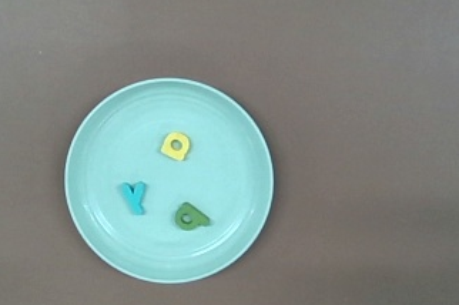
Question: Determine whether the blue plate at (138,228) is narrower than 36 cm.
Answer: yep

